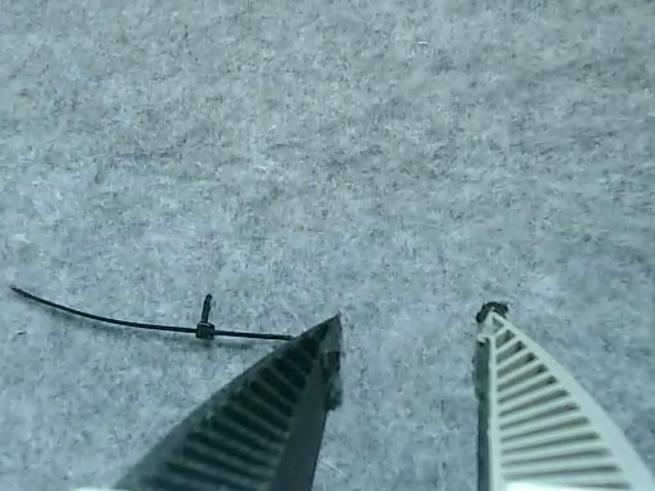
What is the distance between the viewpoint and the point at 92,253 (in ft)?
0.65

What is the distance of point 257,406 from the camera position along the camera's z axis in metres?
0.10

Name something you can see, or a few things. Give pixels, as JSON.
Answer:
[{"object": "thin black cable tie", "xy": [206, 330]}]

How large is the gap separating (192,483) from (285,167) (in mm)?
122

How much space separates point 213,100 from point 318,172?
1.91 inches

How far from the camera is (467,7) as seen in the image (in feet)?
0.61

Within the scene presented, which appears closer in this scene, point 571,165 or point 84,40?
point 571,165

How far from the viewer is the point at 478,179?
0.563ft

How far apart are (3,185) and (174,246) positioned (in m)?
0.07

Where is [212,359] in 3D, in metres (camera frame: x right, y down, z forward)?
(-0.035, 0.035, 0.178)

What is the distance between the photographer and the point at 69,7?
9.08 inches

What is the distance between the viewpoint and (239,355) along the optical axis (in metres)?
0.18

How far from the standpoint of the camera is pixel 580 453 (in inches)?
3.20

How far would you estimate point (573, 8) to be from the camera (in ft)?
0.58

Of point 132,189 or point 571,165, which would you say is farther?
point 132,189

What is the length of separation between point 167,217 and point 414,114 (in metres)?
0.09

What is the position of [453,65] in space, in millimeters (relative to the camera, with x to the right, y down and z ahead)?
(40, -58, 183)

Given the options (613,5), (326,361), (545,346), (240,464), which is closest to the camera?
(240,464)
